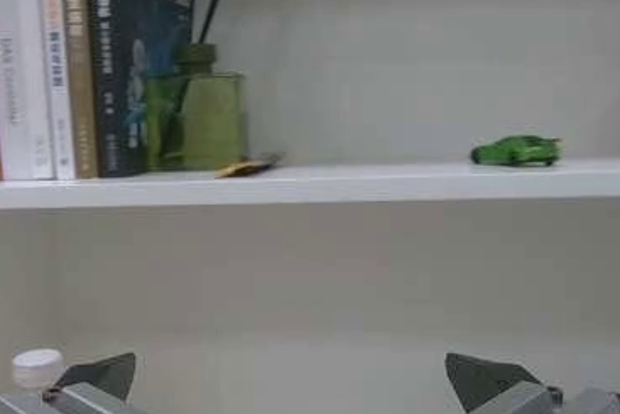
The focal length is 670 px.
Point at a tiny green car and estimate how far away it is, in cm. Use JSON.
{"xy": [522, 149], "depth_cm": 51.7}
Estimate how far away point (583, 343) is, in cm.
71.4
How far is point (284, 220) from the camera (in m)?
0.73
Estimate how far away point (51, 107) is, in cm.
56.4
